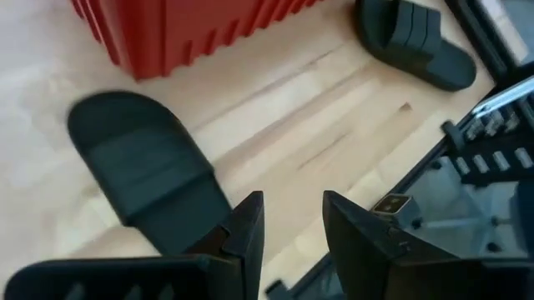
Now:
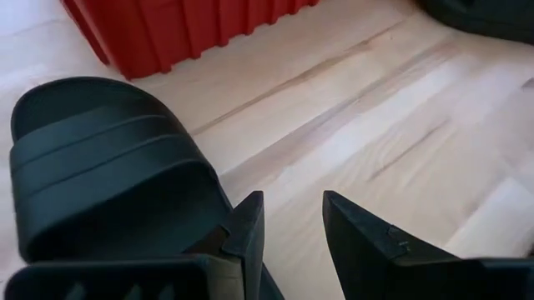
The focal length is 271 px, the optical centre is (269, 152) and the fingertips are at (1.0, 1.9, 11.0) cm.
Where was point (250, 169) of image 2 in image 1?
[225, 161]
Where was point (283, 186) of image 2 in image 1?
[246, 173]
